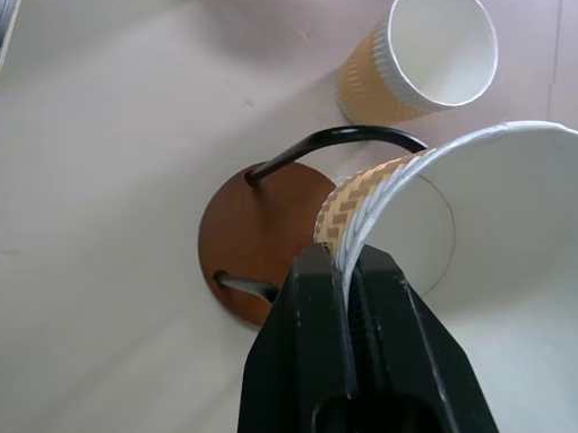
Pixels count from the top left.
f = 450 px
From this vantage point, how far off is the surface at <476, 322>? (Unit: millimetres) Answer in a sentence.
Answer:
The camera is separated from the surface at <476, 322> by 132 millimetres.
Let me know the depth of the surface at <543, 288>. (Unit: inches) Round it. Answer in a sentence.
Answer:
From the viewpoint of this photo, the surface at <543, 288> is 5 inches away.
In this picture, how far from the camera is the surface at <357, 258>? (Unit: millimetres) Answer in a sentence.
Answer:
The surface at <357, 258> is at a depth of 79 millimetres.
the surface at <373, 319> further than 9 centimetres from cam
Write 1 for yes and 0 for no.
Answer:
0
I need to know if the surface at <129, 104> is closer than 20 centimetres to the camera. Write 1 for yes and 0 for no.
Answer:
0
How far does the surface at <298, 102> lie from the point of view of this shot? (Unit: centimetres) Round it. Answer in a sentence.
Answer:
The depth of the surface at <298, 102> is 31 centimetres.
